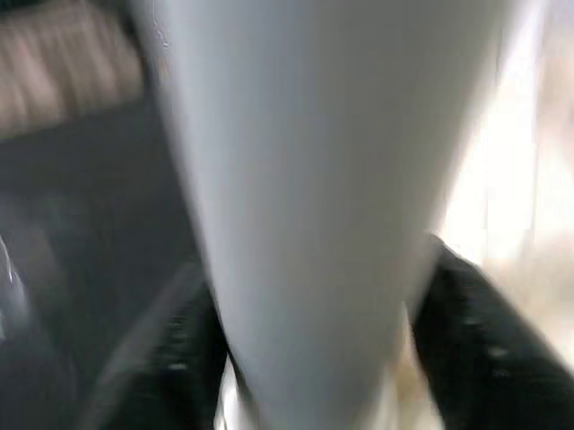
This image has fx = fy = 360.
<question>I'd like to know the distance between the surface at x=448, y=338 and the surface at x=223, y=304.</question>
<answer>Just about 0.042 m.</answer>
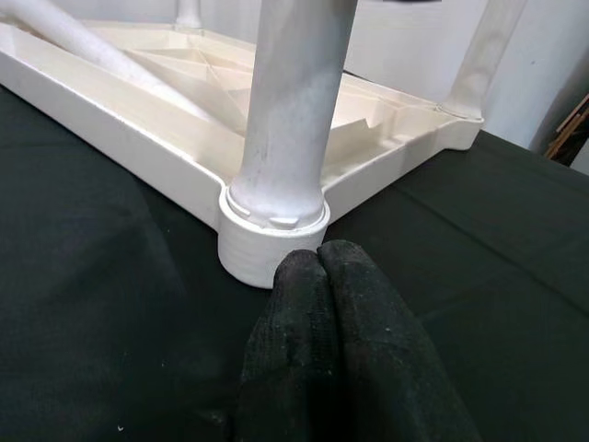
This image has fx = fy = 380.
<question>I'd like to know the distance between the surface at x=55, y=338 and the surface at x=78, y=230.</question>
<answer>Just about 0.068 m.</answer>
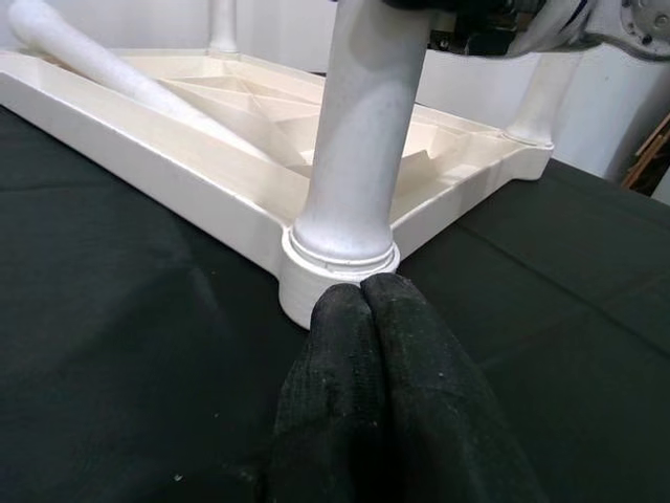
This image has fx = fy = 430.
<question>I'd like to know the distance between the surface at x=244, y=299 and the surface at x=617, y=389.</question>
<answer>Just about 0.179 m.</answer>
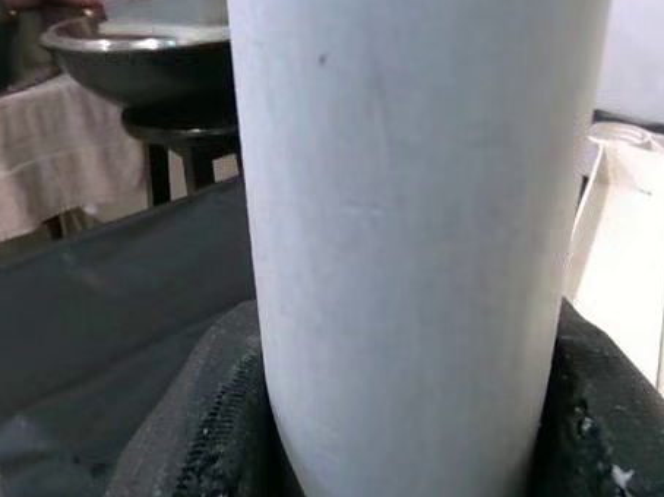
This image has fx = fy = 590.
<question>I'd like to know the distance between the surface at x=356, y=161 and the surface at x=256, y=373.</question>
<answer>Just about 0.031 m.</answer>
